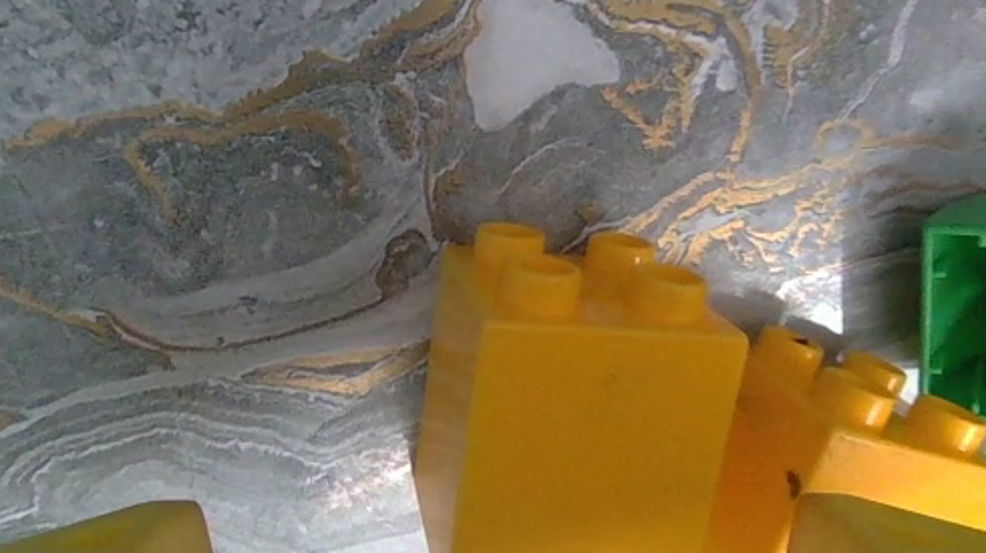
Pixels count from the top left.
If I put my fingers on the right side of the yellow-orange plastic brick at column 584, row 381, from the camera's view, are they between the yellow-orange plastic brick at column 584, row 381 and the smooth yellow-orange brick at column 817, row 431? Answer: Yes.
Would the centre of the photo get closer to the smooth yellow-orange brick at column 817, row 431 if the smooth yellow-orange brick at column 817, row 431 were nudged slightly leftward? Answer: Yes.
